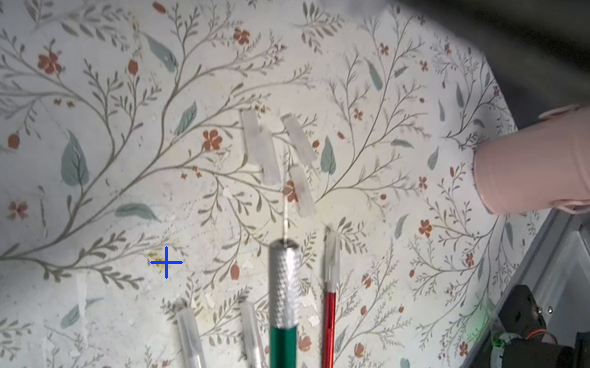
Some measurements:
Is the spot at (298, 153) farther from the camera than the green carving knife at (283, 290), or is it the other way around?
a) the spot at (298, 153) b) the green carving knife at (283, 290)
a)
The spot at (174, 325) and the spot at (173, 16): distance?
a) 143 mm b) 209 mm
b)
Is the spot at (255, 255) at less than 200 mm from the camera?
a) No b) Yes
a)
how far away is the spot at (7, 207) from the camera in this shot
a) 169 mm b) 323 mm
a)
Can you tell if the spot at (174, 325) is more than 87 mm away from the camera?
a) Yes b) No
a)
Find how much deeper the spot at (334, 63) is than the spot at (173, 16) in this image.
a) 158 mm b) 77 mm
b)
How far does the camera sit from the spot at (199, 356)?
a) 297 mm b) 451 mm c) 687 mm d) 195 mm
d)
